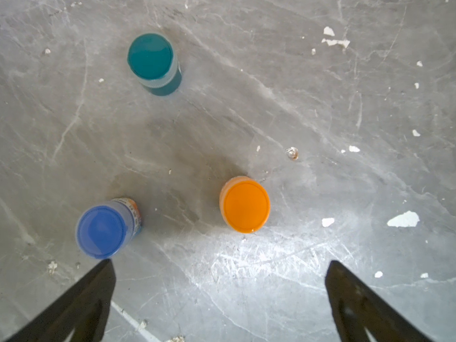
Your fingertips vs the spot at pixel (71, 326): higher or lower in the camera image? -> higher
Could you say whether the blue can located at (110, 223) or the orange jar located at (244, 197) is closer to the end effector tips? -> the orange jar
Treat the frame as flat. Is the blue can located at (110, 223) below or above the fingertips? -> above
